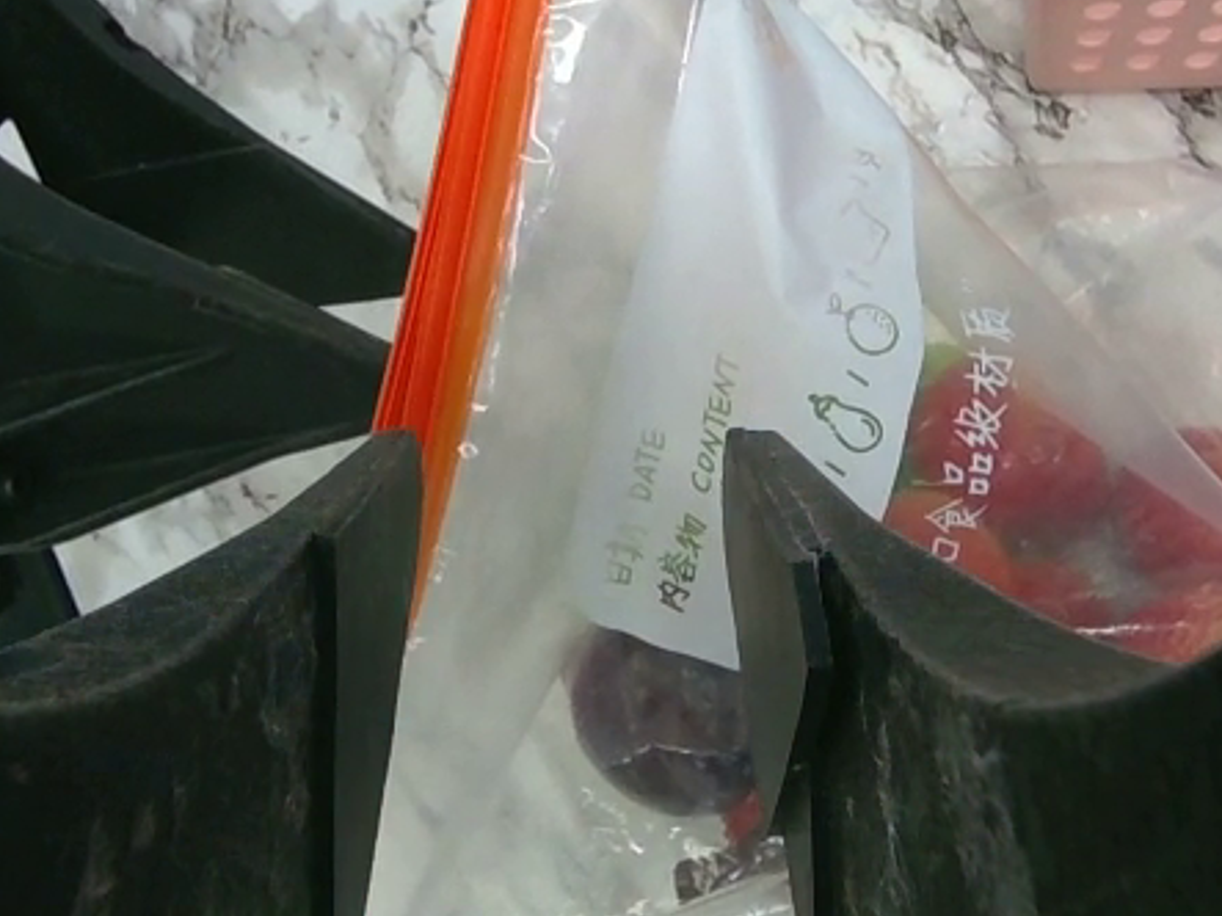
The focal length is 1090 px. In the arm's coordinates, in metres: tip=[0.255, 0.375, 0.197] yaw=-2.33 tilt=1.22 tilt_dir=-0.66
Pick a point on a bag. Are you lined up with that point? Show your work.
Bag: at (671, 200)
Where the gripper would land if lowered straight down: (642, 495)
Offset right in the image ≈ 0.012 m
Offset up in the image ≈ 0.044 m
Image right, in the arm's axes = (cos(yaw), sin(yaw)) = (cos(-2.33), sin(-2.33)) = (-0.688, -0.725)
Image up, in the arm's axes = (-sin(yaw), cos(yaw)) = (0.725, -0.688)
Move = offset right · image right + offset up · image up = 0.012 · (-0.688, -0.725) + 0.044 · (0.725, -0.688) = (0.024, -0.039) m
Goal = tip + move = (0.255, 0.375) + (0.024, -0.039) = (0.279, 0.336) m
Distance to move = √(0.024² + (-0.039)²) = 0.046 m
Lined up (within 0.02 m)? 0.046 ≥ 0.02, so no
